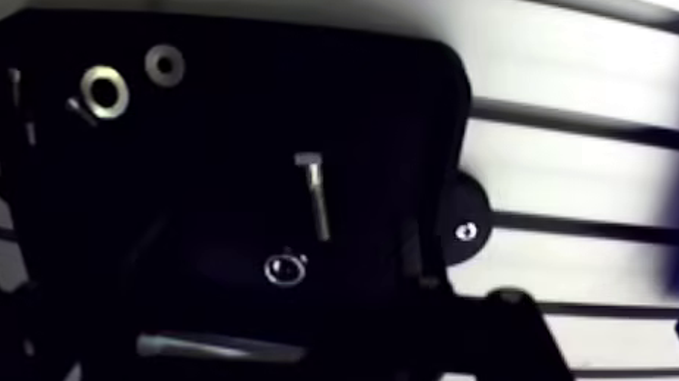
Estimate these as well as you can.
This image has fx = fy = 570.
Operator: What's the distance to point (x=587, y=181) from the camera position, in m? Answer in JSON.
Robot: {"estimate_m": 0.225}
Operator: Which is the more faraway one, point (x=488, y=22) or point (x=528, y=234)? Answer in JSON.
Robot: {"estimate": "point (x=528, y=234)"}
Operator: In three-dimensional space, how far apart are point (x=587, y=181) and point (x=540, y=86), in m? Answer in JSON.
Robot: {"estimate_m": 0.050}
